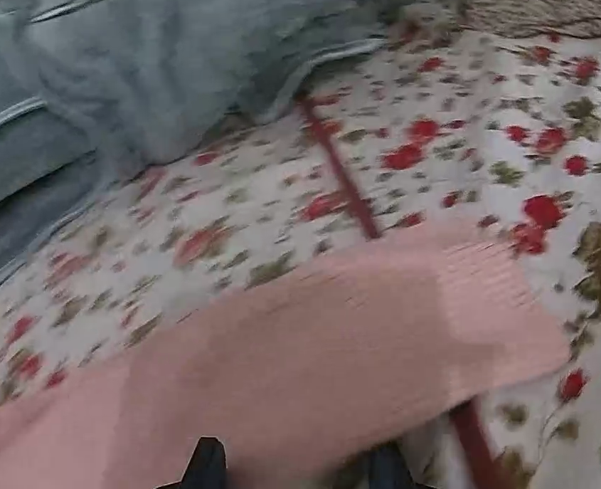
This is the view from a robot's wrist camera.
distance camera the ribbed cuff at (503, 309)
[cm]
approximately 12.2 cm

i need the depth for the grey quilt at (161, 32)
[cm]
approximately 23.0 cm

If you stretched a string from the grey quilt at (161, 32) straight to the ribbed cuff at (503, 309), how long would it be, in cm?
approximately 23.0 cm

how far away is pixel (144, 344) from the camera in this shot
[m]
approximately 0.164 m

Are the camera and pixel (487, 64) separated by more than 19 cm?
yes

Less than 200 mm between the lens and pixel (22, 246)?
no

